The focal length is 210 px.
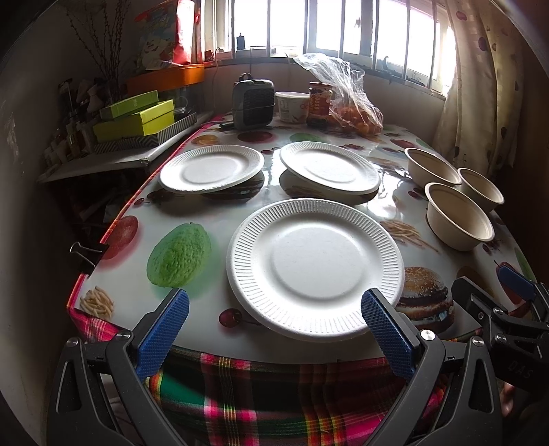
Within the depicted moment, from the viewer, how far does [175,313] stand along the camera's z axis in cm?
9.2

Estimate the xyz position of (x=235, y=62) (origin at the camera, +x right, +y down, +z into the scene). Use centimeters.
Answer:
(-14.9, -66.2, 62.8)

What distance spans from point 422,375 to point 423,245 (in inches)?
9.01

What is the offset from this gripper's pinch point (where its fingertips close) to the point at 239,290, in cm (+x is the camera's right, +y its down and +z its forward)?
(-2.7, 1.5, 3.7)

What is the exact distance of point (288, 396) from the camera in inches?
4.96

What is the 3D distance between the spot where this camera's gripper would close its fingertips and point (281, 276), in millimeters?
61

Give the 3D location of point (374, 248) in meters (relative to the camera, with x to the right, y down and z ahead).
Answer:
(0.109, 0.020, 0.208)

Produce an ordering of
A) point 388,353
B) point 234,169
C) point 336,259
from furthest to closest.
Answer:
point 234,169 → point 336,259 → point 388,353

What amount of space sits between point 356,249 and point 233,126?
0.47 meters

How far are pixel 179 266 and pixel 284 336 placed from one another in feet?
0.41

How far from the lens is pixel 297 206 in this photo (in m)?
0.25

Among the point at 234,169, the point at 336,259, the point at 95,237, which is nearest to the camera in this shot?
the point at 336,259

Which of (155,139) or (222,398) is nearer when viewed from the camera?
(222,398)

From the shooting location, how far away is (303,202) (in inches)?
10.14

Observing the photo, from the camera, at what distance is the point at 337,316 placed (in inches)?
6.17

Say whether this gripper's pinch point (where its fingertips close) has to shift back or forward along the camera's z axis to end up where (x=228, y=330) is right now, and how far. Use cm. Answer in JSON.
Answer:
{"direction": "forward", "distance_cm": 2.3}

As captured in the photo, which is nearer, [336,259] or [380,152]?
[336,259]

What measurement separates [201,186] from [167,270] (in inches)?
5.54

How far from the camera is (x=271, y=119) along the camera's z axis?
1.697 ft

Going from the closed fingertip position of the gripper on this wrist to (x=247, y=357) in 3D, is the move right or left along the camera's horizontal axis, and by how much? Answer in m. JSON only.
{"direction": "left", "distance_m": 0.019}

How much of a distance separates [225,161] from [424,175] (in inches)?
13.60

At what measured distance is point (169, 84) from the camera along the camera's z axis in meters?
0.53

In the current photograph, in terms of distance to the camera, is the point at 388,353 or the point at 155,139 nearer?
the point at 388,353

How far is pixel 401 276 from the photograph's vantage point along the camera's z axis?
170 mm

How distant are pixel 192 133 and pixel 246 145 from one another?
0.949 feet

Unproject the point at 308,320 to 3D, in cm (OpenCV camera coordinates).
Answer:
(2.8, 7.0, 15.2)

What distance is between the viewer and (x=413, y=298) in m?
0.17
